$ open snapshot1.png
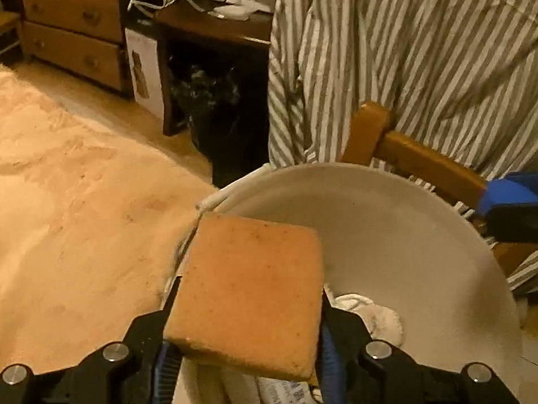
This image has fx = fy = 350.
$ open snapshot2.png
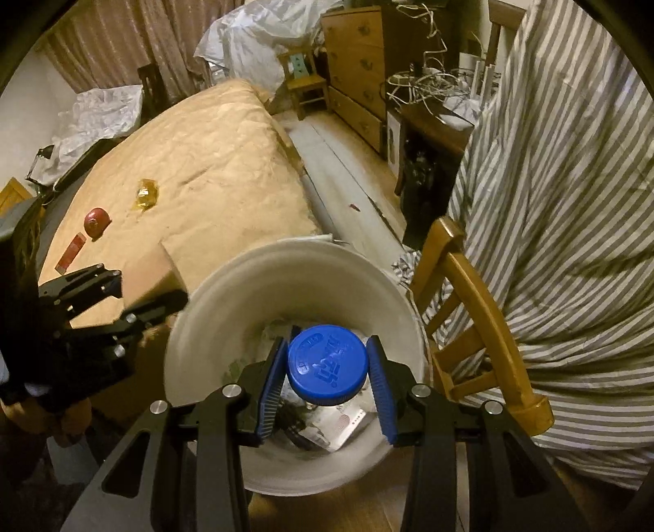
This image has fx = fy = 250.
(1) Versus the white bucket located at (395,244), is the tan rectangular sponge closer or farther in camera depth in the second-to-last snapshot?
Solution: closer
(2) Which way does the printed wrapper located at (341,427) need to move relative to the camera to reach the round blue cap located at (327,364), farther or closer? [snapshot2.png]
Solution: closer
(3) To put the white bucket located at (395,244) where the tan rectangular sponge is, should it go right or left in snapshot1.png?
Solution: left
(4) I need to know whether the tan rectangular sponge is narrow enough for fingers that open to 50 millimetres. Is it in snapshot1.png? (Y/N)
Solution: Y.
